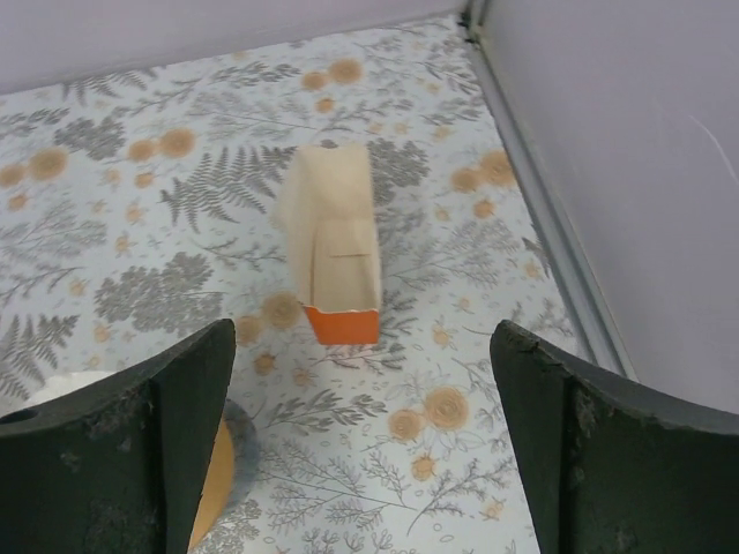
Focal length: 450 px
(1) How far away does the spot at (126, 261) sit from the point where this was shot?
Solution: around 46.7 centimeters
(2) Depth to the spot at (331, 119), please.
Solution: around 52.3 centimeters
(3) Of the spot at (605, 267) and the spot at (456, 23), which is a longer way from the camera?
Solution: the spot at (456, 23)
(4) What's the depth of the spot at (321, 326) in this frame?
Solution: around 36.1 centimeters
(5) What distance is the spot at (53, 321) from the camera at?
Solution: around 44.7 centimeters
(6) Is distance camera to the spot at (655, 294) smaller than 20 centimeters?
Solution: no
